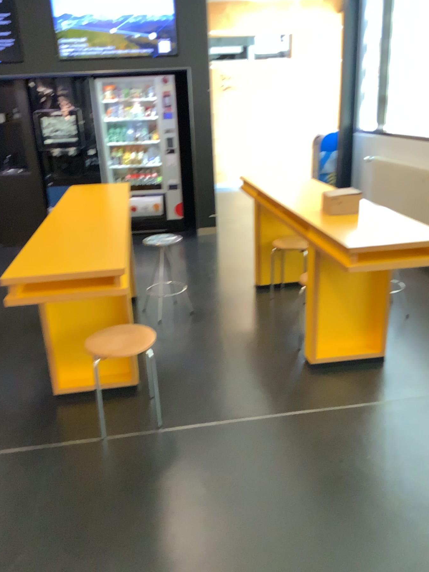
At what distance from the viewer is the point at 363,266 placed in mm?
2350

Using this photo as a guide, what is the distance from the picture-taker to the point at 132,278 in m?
4.56

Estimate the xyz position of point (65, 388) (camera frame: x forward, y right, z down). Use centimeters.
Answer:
(283, -84, 58)

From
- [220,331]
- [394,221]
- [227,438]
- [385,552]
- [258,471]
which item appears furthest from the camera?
[220,331]

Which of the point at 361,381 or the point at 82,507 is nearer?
the point at 82,507

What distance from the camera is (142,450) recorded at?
2.38m

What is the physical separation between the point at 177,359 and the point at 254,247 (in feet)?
4.38

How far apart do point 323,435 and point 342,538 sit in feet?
1.97

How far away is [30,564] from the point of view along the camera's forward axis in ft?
5.94

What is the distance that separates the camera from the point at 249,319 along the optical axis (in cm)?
377

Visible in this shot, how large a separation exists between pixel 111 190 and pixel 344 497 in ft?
8.97

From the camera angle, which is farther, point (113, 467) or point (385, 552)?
point (113, 467)

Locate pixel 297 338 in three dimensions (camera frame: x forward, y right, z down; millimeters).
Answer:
(3458, 567, 359)

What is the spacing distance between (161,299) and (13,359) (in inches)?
49.7

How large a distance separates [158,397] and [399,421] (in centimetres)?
127

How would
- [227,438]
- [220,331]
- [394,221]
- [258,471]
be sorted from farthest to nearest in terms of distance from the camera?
1. [220,331]
2. [394,221]
3. [227,438]
4. [258,471]

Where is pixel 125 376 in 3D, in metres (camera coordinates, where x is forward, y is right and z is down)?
(2.86, -0.51, 0.51)

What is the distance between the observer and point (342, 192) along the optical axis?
115 inches

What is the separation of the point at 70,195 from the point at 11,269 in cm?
176

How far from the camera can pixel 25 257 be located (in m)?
2.32

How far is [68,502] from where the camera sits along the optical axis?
2.09 meters

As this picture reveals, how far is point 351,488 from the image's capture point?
2104mm

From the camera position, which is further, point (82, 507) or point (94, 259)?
point (94, 259)
